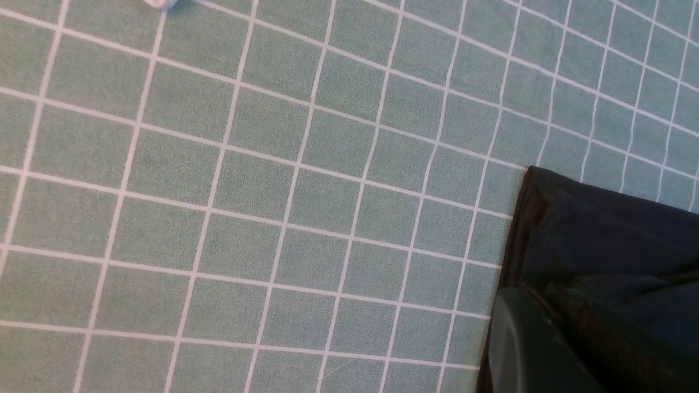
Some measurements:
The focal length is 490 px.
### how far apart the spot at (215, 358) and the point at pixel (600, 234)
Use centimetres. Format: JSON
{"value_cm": 31.2}

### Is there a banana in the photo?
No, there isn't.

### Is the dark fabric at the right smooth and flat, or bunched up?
Bunched up.

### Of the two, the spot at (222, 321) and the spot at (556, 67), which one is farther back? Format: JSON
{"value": "spot at (556, 67)"}

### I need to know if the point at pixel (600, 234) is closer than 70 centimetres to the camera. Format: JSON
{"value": true}

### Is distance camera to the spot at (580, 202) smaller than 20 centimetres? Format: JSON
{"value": false}

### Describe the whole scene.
A green surface with a grid of white lines fills most of the view. Dark, bunched-up fabric lies at the lower right, partly hidden by a dark shape at the bottom edge. A small part of a whitish object shows at the top left edge.

